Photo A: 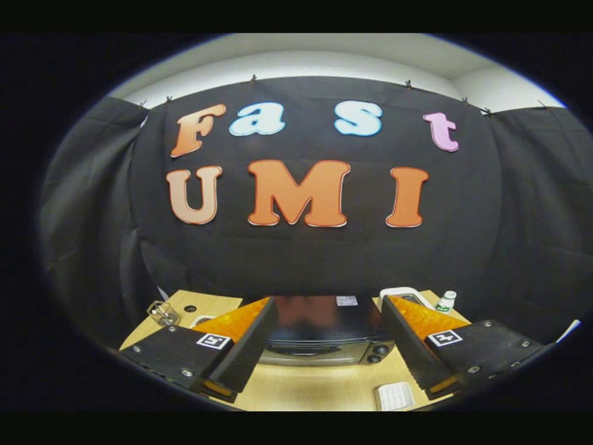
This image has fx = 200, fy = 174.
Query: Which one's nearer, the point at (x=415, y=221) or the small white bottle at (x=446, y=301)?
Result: The small white bottle at (x=446, y=301)
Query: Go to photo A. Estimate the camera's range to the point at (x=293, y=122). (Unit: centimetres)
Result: About 60.0 cm
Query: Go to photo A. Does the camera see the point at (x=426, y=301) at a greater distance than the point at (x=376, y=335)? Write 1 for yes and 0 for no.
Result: 1
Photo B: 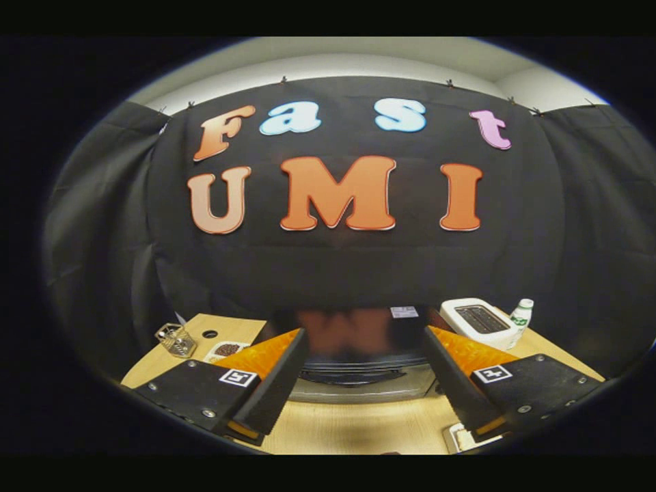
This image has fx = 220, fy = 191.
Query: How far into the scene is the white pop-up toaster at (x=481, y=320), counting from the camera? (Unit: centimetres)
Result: About 37.7 cm
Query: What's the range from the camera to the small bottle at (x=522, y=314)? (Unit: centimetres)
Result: About 34.9 cm
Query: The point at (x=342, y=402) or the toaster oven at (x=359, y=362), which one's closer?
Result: The toaster oven at (x=359, y=362)
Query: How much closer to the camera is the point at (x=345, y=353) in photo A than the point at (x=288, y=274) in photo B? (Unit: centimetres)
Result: 36.5 cm
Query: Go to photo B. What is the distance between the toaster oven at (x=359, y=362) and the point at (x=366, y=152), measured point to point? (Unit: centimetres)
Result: About 58.4 cm
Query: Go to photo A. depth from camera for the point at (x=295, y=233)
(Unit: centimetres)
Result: About 67.4 cm
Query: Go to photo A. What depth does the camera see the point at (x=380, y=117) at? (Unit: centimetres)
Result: About 56.6 cm
